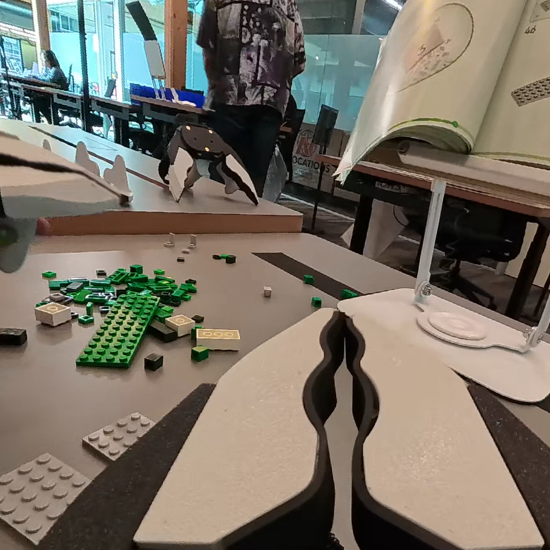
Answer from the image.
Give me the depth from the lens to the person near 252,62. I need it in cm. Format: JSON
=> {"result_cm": 288}
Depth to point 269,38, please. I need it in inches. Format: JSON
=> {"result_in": 114}
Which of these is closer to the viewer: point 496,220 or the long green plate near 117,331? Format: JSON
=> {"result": "long green plate near 117,331"}
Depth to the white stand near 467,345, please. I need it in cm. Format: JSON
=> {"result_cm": 38}
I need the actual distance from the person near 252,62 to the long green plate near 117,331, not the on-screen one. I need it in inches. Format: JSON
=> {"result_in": 112}
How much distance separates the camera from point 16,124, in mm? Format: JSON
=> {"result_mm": 1408}
